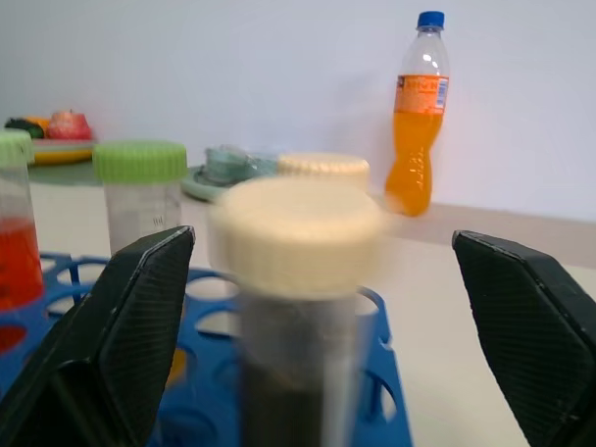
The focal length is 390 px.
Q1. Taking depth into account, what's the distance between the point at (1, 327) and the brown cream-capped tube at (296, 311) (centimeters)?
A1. Just about 14.4 cm.

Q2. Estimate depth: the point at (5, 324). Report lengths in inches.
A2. Roughly 6.0 in from the viewpoint.

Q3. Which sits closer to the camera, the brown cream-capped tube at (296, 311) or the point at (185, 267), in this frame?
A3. The brown cream-capped tube at (296, 311) sits closer.

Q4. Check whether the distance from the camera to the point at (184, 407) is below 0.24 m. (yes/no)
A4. Yes.

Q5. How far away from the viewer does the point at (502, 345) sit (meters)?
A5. 0.080 m.

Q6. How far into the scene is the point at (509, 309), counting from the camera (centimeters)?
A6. 7.8 cm, roughly.

